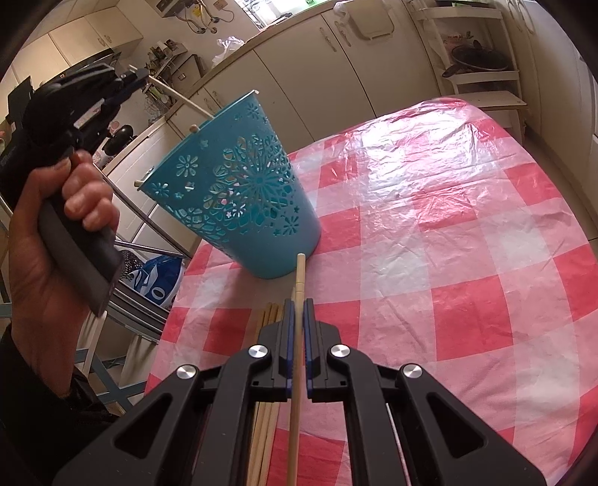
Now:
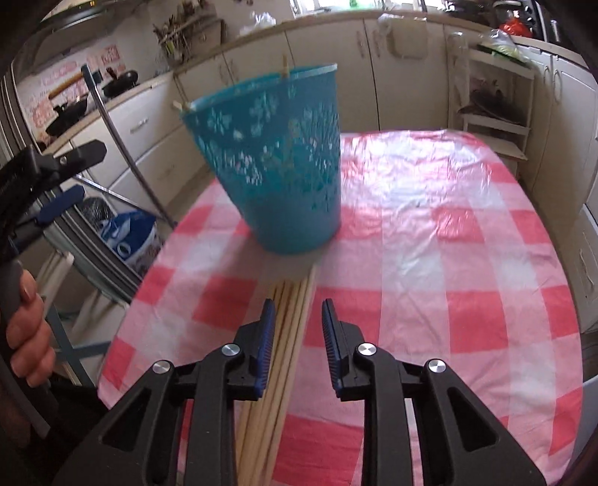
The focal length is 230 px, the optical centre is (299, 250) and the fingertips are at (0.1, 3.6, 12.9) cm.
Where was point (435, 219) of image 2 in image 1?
[417, 206]
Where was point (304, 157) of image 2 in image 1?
[242, 194]
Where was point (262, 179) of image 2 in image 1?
[215, 223]
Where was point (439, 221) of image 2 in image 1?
[422, 207]
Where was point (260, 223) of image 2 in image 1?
[237, 257]
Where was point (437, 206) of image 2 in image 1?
[419, 190]
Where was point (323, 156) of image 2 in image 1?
[264, 185]
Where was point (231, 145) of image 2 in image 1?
[178, 203]
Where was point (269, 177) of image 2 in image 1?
[220, 219]
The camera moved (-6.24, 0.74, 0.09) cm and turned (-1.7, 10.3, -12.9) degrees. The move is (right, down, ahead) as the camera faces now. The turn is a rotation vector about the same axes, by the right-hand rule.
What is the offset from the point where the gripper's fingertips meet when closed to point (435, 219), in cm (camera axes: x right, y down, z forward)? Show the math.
Match in image 1: (417, 206)
Lens distortion: too large to triangulate
Depth by eye ≈ 21.5 cm
Right of the camera ≈ 14.7 cm
Down from the camera ≈ -3.4 cm
Offset = (right, down, depth) − fingertips = (14.7, -3.4, 21.5) − (0.1, 3.6, 12.9) = (14.6, -7.0, 8.6) cm
Between the fingers? no
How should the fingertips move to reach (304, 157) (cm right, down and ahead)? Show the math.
Match in image 1: (242, 194)
Lens distortion: small
Without the rotation = (242, 194) rotated by (1.7, -10.3, 12.9) degrees = (211, 166)
Shift in x = 211 − 304 = -93 px
Pixels from centre = 211 − 299 = -88 px
Depth = (focal length × move right − pixels from centre × move ahead) ÷ shift = (230 × (-6.24) − (-88) × 0.09) ÷ (-93) = (-1435.2 − (-7.92)) ÷ (-93) = -1427.28 ÷ (-93) = 15.3 cm
Right of the camera ≈ 0.4 cm
Down from the camera ≈ -6.6 cm
Offset = (right, down, depth) − fingertips = (0.4, -6.6, 15.3) − (0.1, 3.6, 12.9) = (0.3, -10.2, 2.4) cm
Between the fingers? no
